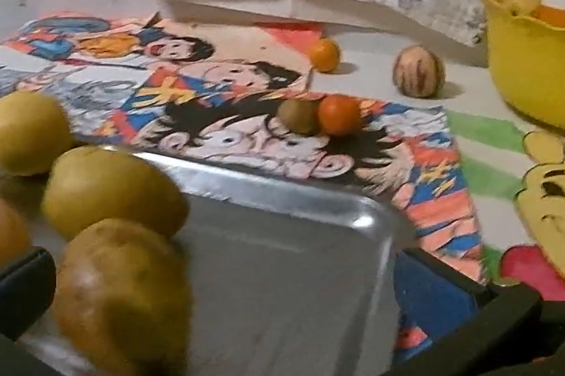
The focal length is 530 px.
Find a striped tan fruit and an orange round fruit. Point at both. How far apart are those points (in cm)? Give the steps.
Striped tan fruit: at (419, 70), depth ≈ 44.9 cm
Orange round fruit: at (341, 114), depth ≈ 37.3 cm
Gap across the image ≈ 10.0 cm
Depth gap = 44.9 - 37.3 = 7.6 cm
Total distance = √(gap across the image² + depth gap²) = √(10.0² + 7.6²) = 12.6 cm
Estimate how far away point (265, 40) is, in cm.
59.4
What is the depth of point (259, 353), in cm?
20.0
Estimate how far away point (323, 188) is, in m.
0.296
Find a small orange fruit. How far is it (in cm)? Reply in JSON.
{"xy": [325, 51], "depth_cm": 51.2}
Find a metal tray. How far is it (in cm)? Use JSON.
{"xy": [290, 263], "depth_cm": 25.4}
